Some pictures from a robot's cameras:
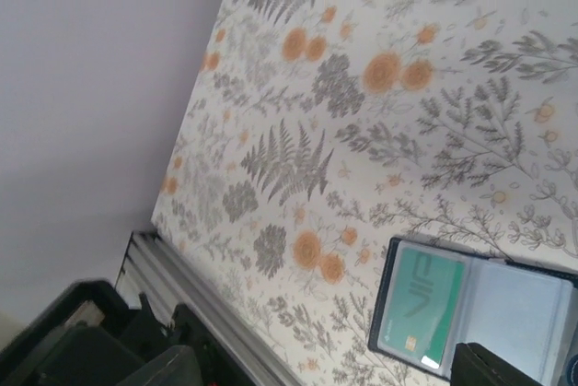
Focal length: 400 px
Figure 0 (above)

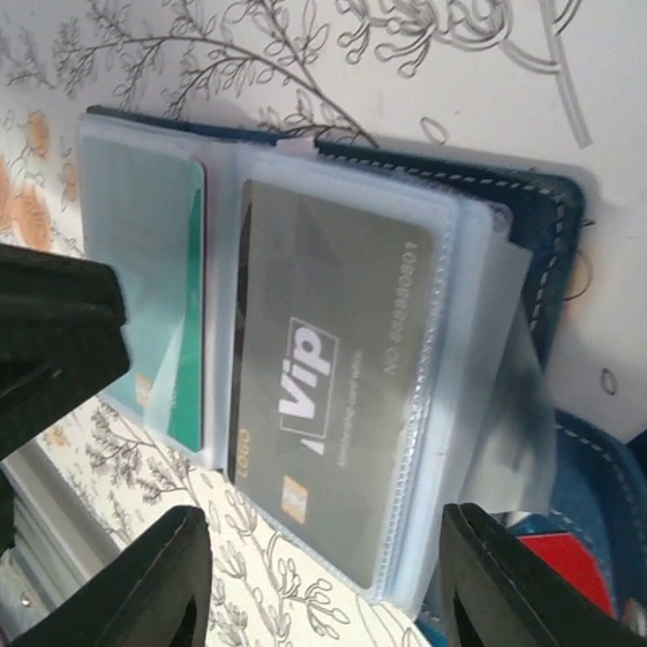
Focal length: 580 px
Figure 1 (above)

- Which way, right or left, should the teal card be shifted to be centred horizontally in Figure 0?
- left
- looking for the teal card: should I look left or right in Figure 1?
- left
